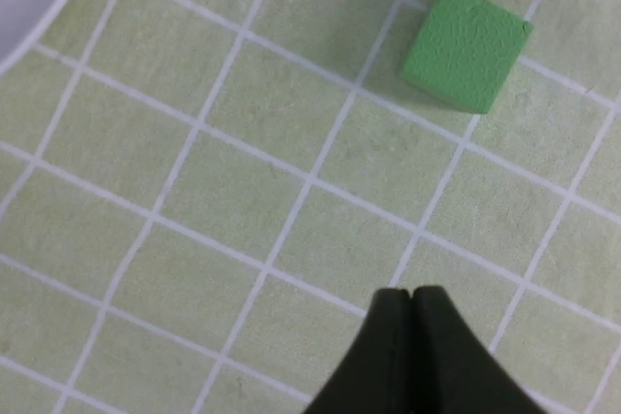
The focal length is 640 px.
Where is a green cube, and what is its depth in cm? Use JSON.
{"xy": [470, 40], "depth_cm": 22.4}
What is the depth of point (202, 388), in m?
0.263
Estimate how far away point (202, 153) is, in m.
0.257
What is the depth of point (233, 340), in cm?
26.3
